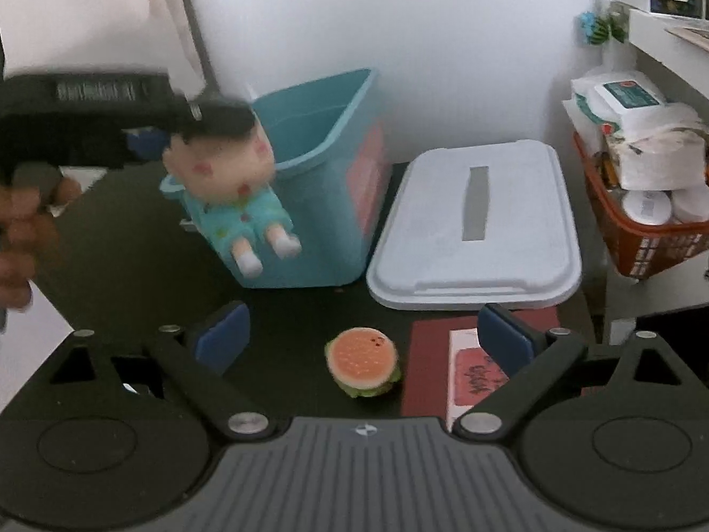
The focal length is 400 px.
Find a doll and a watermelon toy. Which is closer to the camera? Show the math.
Doll: pixel (218, 164), depth ≈ 20.5 cm
Watermelon toy: pixel (361, 356), depth ≈ 28.9 cm
Compare the depths: 20.5 < 28.9
Closer to the camera: doll
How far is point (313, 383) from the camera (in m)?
0.313
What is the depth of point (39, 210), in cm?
14.5
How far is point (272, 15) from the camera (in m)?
0.549
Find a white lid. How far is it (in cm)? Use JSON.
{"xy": [648, 207], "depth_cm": 30.0}
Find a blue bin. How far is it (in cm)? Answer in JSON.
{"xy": [343, 171], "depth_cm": 36.4}
